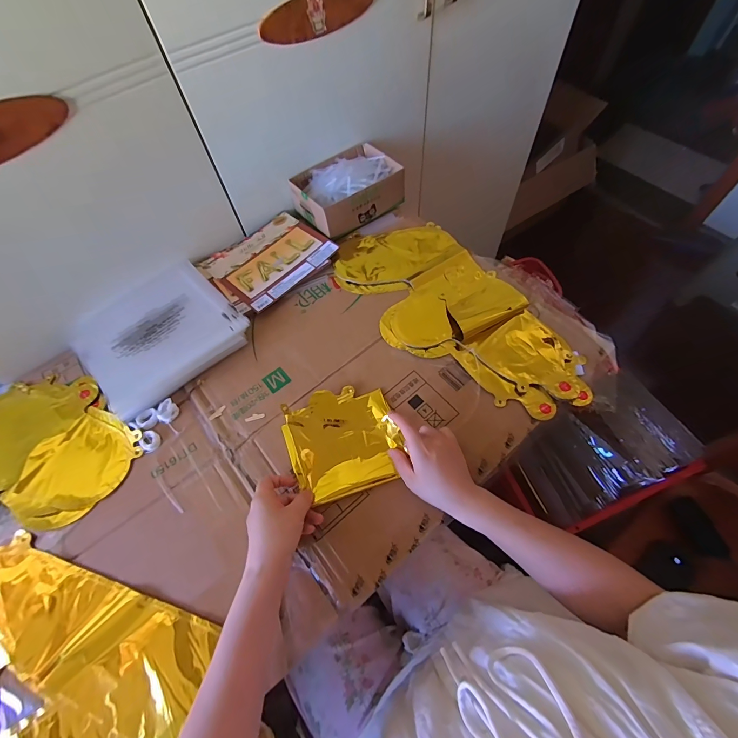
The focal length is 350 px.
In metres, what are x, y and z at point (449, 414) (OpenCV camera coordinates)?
(0.112, 0.064, 0.493)

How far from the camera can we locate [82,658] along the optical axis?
14.60 inches

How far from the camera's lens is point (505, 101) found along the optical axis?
3.459 feet

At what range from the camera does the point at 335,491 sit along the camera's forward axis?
445mm

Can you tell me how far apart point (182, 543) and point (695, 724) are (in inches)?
18.32

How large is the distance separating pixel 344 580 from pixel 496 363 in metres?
0.348

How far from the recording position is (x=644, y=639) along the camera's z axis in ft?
0.890

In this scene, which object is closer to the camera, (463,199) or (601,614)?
(601,614)

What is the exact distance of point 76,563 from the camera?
419mm

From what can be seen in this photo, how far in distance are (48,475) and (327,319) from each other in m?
0.436

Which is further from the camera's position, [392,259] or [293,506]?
[392,259]

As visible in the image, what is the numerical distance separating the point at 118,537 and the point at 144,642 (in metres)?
0.123

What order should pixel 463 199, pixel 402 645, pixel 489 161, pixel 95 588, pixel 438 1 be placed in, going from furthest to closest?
pixel 463 199 > pixel 489 161 > pixel 438 1 > pixel 402 645 > pixel 95 588

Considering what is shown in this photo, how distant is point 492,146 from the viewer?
117.4 centimetres

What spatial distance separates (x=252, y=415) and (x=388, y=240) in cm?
39.9

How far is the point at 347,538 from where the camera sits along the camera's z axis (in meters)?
0.425

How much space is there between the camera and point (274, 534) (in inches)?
14.53

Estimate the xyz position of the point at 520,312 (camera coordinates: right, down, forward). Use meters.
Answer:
(0.236, -0.089, 0.554)

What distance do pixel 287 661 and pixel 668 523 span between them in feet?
2.507

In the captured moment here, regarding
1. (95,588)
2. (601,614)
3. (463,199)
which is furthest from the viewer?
(463,199)

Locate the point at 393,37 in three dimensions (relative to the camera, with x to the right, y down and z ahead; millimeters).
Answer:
(42, -576, 616)

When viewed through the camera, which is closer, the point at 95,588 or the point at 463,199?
the point at 95,588

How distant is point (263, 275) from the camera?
24.51 inches
